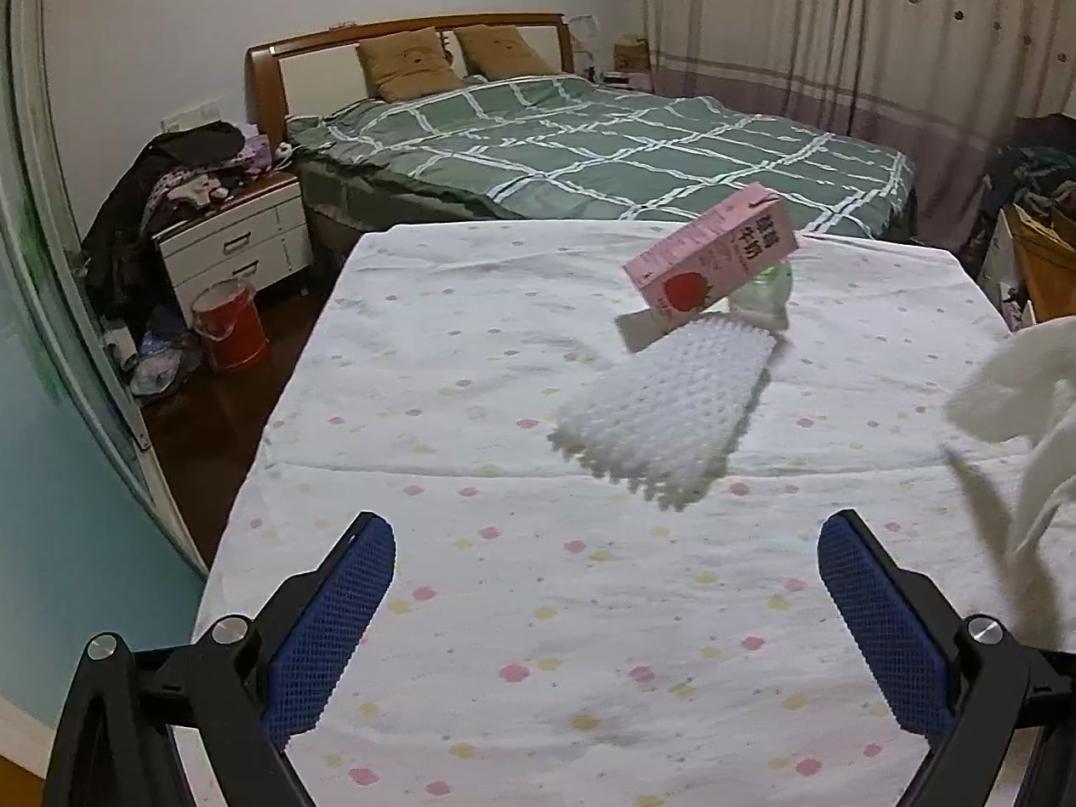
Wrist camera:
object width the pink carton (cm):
5.9
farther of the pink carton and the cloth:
pink carton
